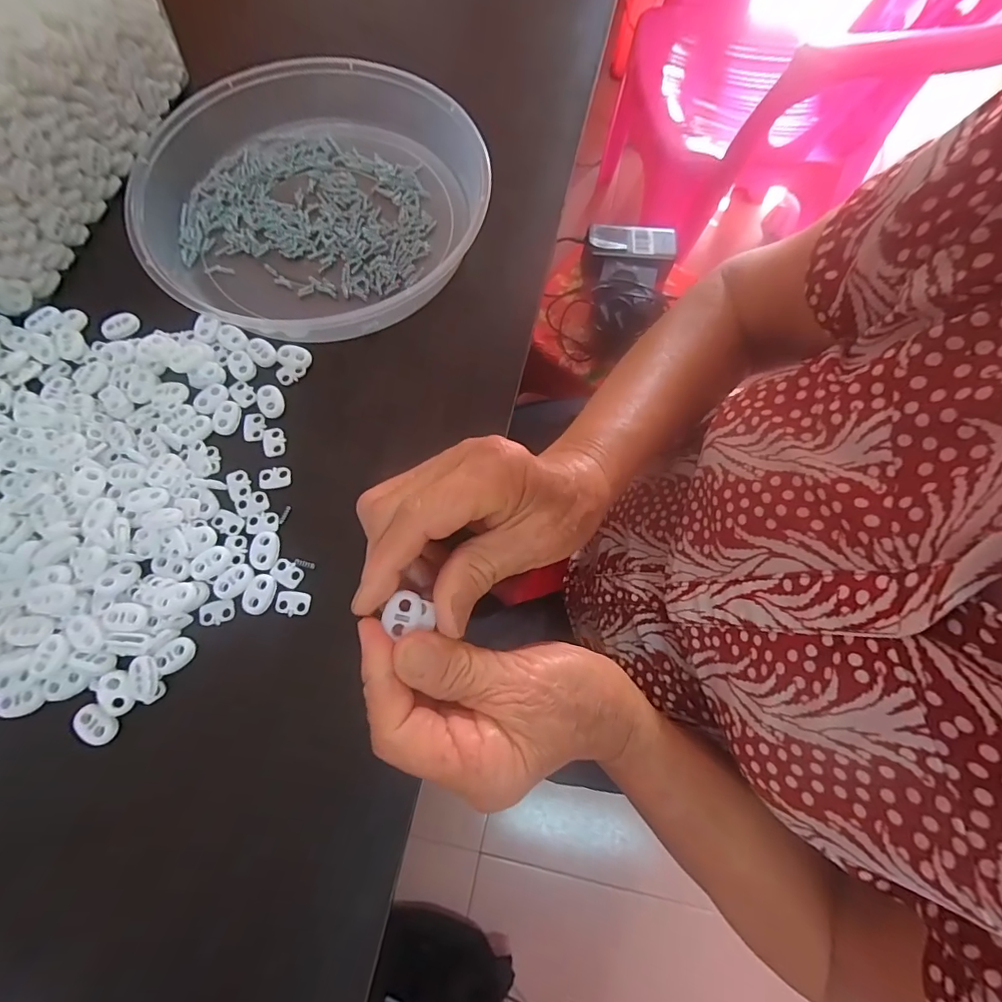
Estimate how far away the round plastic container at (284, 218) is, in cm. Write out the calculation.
Edge pixels: (124, 197), (491, 195)
Actual size ≈ 26.4 cm
Size in the image = √((491 - 124)² + (197 - 195)²) = 367 px
Focal length ≈ 480 px
Distance = focal length · actual size / size in the image = 480 · 26.4 / 367 = 34.5 cm
